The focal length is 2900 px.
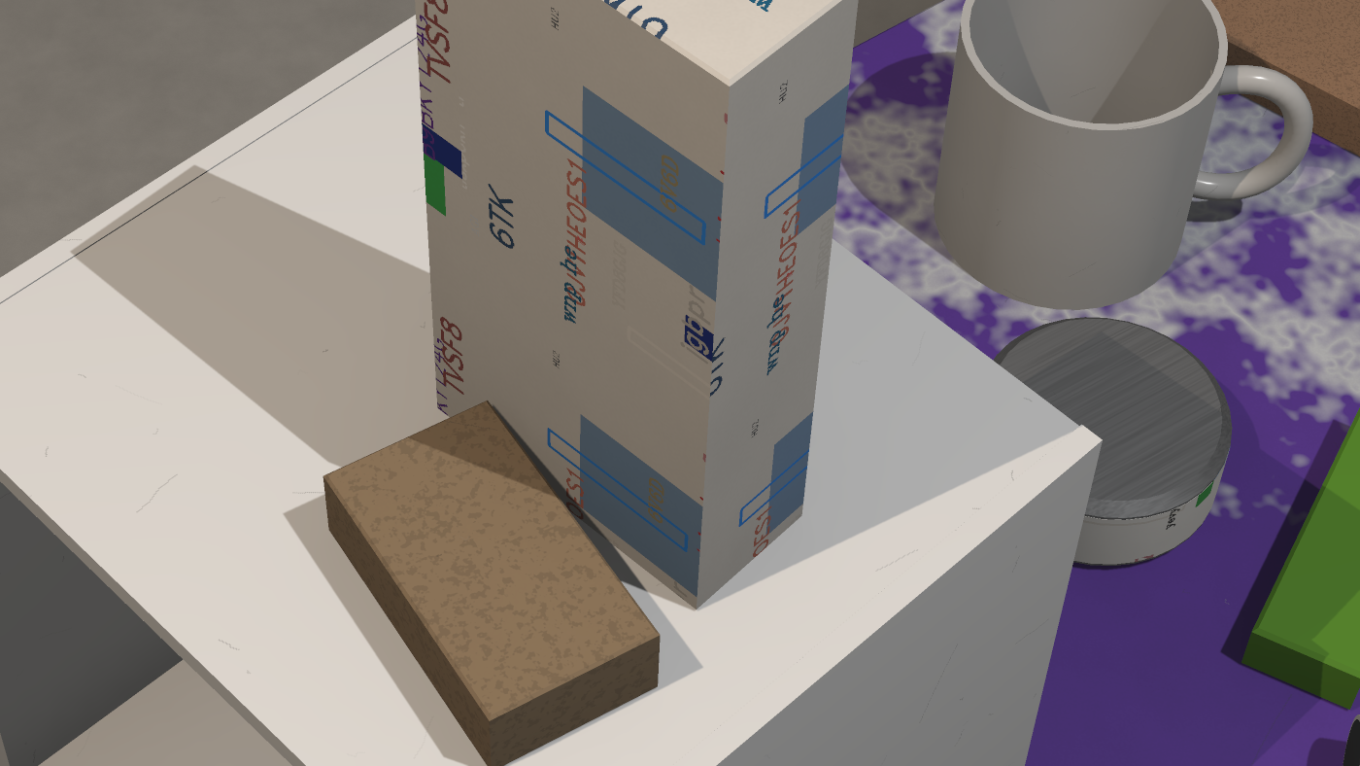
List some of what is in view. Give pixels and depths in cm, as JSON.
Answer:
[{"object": "box", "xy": [492, 584], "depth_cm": 67.1}]

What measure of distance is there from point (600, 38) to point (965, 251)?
476 mm

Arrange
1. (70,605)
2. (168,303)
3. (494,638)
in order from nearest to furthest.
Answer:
(494,638) < (168,303) < (70,605)

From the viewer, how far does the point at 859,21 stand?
236.2 cm

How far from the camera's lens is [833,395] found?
740mm

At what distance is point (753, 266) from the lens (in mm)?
611

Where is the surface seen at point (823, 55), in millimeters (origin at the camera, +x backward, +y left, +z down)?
(-580, -29, -65)

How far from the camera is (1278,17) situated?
1098 mm

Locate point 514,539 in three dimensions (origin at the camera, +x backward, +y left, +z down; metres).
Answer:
(-0.679, 0.039, 0.037)

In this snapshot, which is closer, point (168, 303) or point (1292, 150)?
point (168, 303)

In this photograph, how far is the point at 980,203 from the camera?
1015 millimetres

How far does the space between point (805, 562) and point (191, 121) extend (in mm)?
1635

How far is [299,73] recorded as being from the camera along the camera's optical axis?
90.78 inches

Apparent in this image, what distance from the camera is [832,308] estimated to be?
0.758 meters

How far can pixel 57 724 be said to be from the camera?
0.892 meters

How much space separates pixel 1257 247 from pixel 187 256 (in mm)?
451

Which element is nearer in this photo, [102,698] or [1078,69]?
[102,698]

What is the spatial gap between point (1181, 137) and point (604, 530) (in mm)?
353
